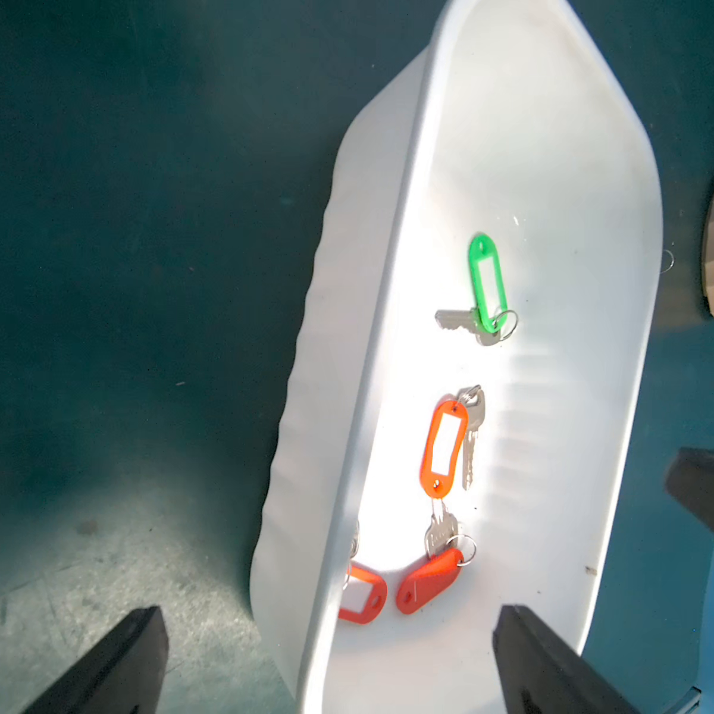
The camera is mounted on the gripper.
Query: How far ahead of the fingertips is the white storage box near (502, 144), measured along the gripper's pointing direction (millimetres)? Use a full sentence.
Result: The white storage box near (502, 144) lies ahead of the gripper tips, along the gripper axis, by 119 mm.
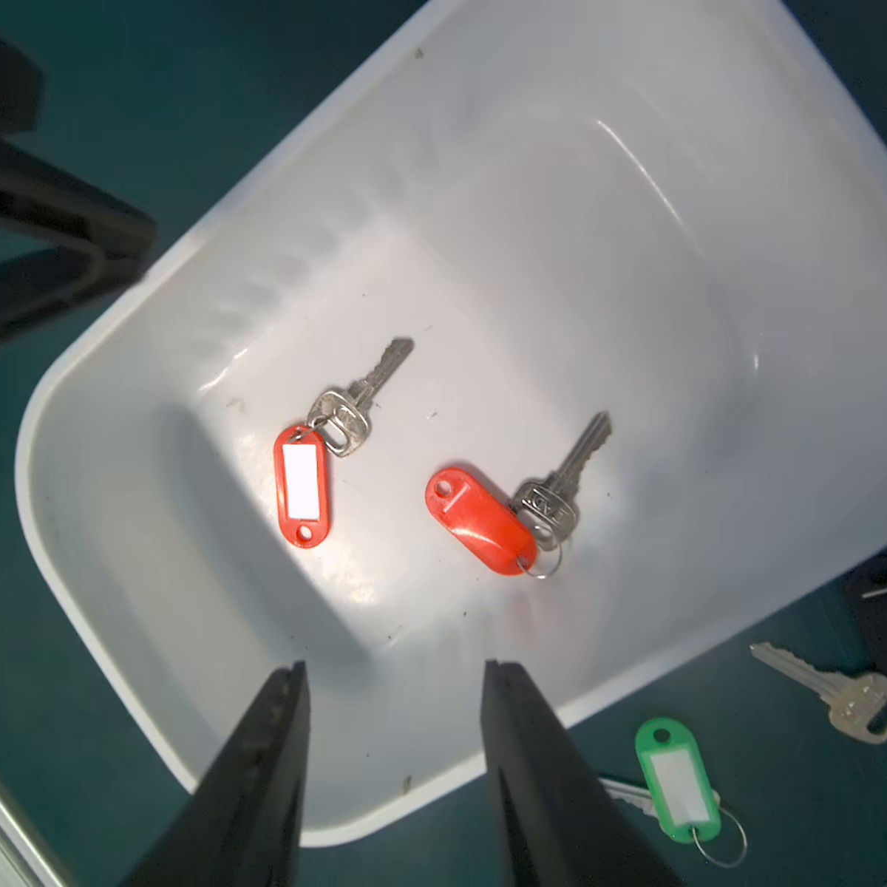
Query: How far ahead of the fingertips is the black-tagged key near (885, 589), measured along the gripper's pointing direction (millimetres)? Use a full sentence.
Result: The black-tagged key near (885, 589) lies ahead of the gripper tips, along the gripper axis, by 72 mm.
